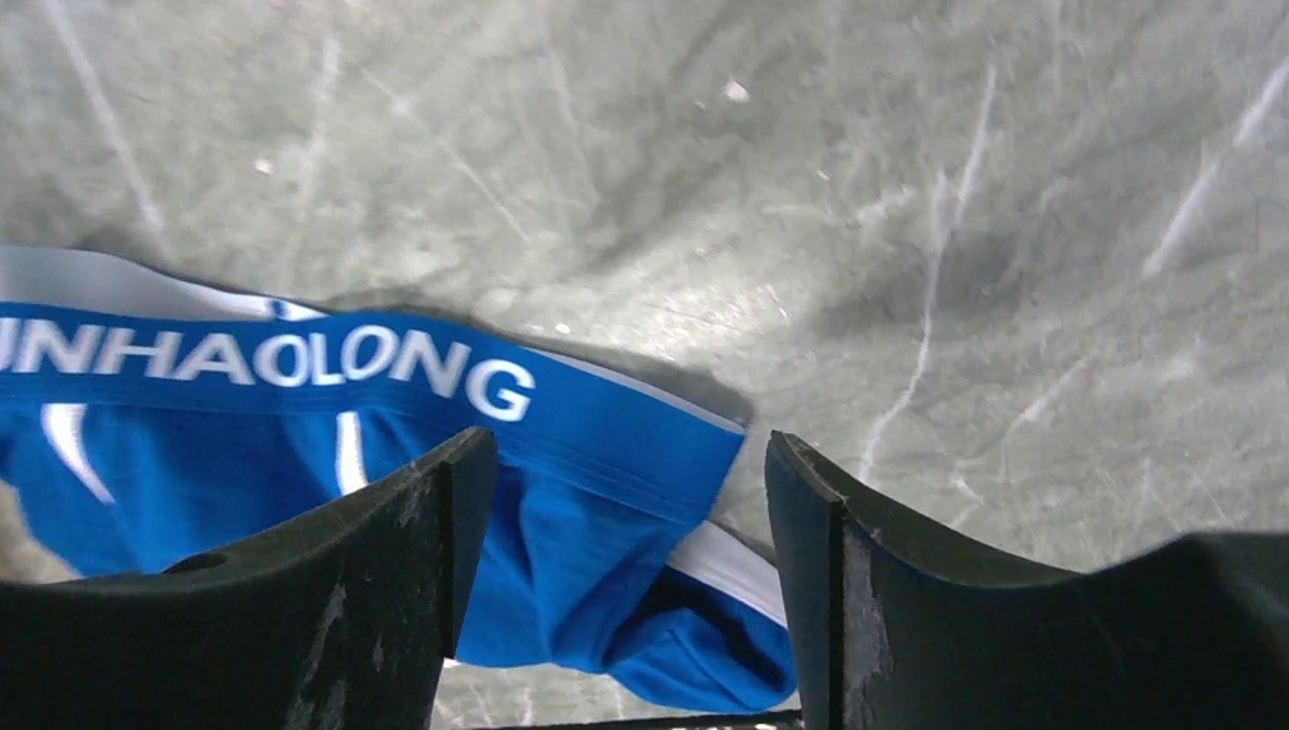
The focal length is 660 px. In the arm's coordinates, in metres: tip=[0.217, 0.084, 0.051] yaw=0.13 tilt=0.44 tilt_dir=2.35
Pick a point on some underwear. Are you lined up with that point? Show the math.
Underwear: pixel (207, 406)
Spot straight below the gripper: (677, 359)
Error right in the picture ≈ -0.138 m
Error up in the picture ≈ -0.018 m
Picture right, in the arm's axes = (cos(yaw), sin(yaw)) = (cos(0.13), sin(0.13)) = (0.992, 0.130)
Picture up, in the arm's axes = (-sin(yaw), cos(yaw)) = (-0.130, 0.992)
Move = error right * picture right + error up * picture up = -0.138 * (0.992, 0.130) + (-0.018) * (-0.130, 0.992) = (-0.135, -0.036) m
Target = tip + move = (0.217, 0.084) + (-0.135, -0.036) = (0.082, 0.048) m
Length of the move = sqrt((-0.135)^2 + (-0.036)^2) = 0.140 m
Lined up (within 0.02 m)? 0.140 >= 0.02, so no
